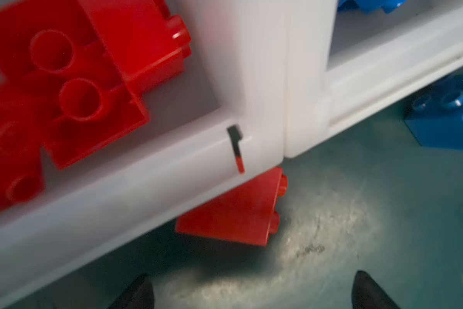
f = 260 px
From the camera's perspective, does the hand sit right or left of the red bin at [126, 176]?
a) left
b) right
b) right
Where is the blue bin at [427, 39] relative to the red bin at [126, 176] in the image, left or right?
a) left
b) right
b) right
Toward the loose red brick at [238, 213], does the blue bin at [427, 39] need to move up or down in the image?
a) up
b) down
b) down
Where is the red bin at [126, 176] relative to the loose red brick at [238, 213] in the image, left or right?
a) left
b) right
a) left
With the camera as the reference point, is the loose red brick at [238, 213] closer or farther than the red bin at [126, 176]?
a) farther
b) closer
a) farther
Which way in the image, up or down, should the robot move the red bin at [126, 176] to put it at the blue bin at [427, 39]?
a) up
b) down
a) up
